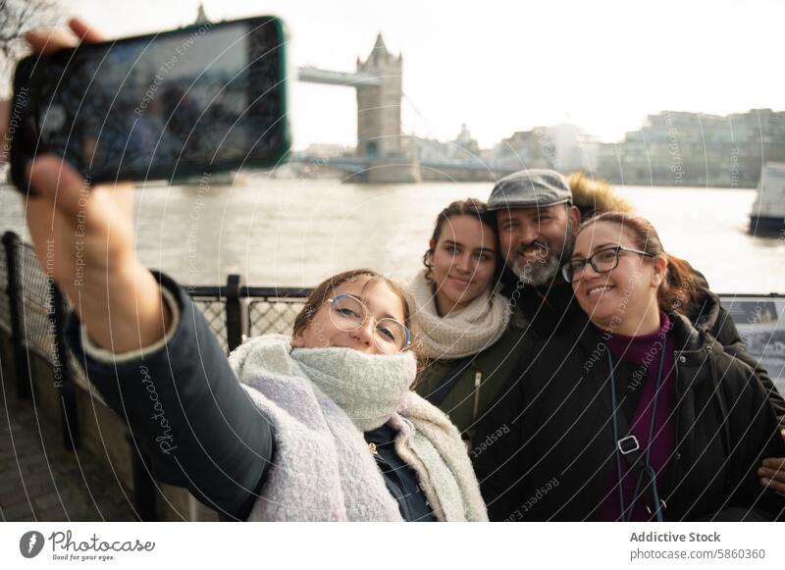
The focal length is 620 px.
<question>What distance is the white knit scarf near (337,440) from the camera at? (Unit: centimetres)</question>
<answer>Roughly 81.6 centimetres</answer>
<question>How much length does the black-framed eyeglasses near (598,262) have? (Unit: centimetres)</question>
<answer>Roughly 15.9 centimetres</answer>
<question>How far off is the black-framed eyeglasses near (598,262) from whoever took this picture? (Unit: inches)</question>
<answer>Roughly 41.1 inches</answer>
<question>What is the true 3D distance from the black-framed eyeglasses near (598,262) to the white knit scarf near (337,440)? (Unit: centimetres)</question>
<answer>Roughly 53.2 centimetres</answer>
